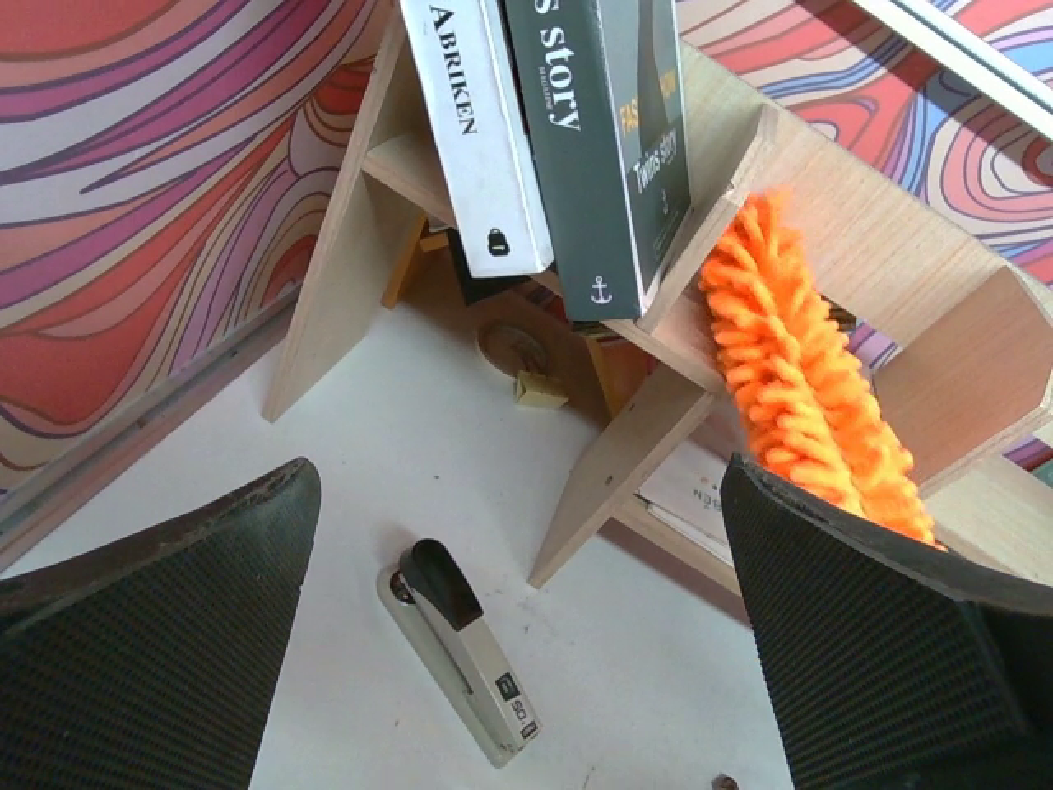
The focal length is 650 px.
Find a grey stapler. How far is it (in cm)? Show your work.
Location: (425, 591)
Opposite edges: (402, 557), (527, 742)
Apparent span = √((527 - 402)² + (742 - 557)²) = 223 px
True span ≈ 14.1 cm
Depth = focal length · true span / apparent span = 650 · 14.1 / 223 = 41.1 cm
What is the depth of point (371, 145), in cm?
36.0
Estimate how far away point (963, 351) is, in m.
0.405
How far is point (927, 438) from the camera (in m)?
0.394
